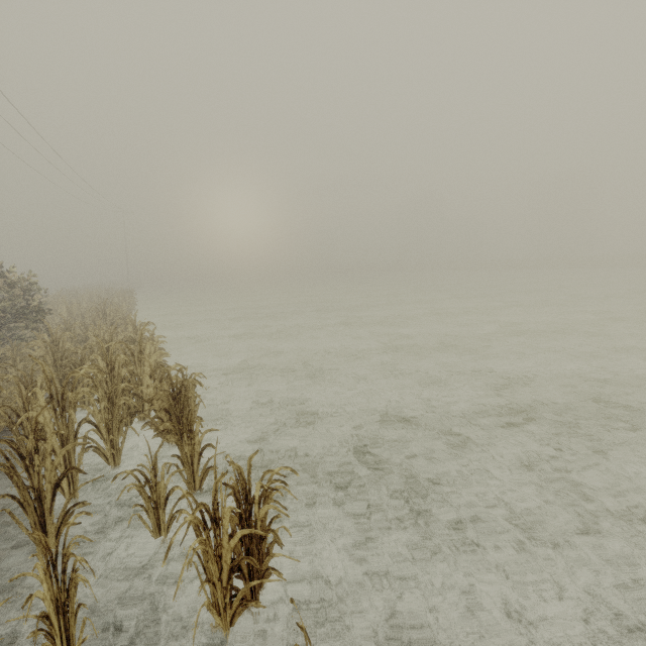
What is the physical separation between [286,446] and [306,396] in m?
2.17

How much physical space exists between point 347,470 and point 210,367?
22.3 feet

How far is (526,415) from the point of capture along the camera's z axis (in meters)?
6.38

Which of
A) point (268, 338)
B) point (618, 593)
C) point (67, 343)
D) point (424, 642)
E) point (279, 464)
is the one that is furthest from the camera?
point (268, 338)

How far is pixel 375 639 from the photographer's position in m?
2.75

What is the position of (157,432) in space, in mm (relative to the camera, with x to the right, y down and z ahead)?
(-3024, 2007, 5918)

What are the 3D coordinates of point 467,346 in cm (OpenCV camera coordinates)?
(506, 83, 1129)

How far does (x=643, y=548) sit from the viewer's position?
3463 mm

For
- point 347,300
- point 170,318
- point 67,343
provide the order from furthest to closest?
point 347,300 > point 170,318 > point 67,343

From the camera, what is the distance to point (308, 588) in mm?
3203

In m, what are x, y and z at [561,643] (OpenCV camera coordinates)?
(1.97, 2.65, 2.67)

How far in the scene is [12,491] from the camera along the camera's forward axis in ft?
15.6

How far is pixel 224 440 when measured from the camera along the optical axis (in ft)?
19.7

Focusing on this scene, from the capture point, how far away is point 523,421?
6.15 meters

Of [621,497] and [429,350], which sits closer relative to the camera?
[621,497]

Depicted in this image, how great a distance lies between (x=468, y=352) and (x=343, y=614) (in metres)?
9.07

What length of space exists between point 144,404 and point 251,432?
93.2 inches

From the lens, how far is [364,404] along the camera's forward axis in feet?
23.7

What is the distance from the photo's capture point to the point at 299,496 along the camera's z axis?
4477 mm

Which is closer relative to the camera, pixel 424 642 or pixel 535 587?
pixel 424 642

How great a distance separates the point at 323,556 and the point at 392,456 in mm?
2089

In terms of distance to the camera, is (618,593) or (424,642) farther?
(618,593)

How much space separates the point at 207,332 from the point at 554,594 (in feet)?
50.7
